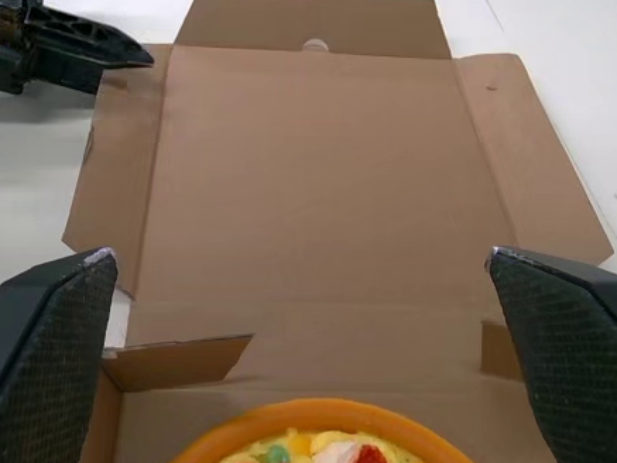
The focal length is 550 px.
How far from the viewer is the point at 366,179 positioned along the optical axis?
1.121 ft

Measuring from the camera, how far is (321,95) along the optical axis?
1.249 feet

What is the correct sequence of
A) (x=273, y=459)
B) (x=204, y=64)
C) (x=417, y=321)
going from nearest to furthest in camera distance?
1. (x=273, y=459)
2. (x=417, y=321)
3. (x=204, y=64)

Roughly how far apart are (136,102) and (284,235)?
0.13m

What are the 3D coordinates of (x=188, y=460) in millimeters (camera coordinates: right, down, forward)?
(-46, 88, 211)

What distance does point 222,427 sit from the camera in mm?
220

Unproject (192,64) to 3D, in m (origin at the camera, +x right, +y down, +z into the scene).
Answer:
(-0.081, -0.118, 0.379)

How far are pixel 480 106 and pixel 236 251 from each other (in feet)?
0.69

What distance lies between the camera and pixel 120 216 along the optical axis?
11.37 inches

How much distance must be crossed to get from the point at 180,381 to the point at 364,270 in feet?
0.38

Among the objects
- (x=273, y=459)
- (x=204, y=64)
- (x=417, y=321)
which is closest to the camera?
(x=273, y=459)

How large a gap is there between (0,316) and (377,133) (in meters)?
0.32

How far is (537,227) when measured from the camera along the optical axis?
13.04 inches

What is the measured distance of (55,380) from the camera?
6.9 cm

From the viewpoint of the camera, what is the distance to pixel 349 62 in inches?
15.97

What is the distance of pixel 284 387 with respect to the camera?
25.6 cm

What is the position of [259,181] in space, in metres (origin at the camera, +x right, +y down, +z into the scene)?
(-0.030, -0.030, 0.329)

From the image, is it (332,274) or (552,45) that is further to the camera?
(552,45)

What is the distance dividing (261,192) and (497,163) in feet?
0.51

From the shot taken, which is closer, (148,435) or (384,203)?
(148,435)

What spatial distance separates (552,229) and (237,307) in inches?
7.43

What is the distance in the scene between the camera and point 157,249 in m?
0.29

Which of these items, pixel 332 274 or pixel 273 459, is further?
pixel 332 274
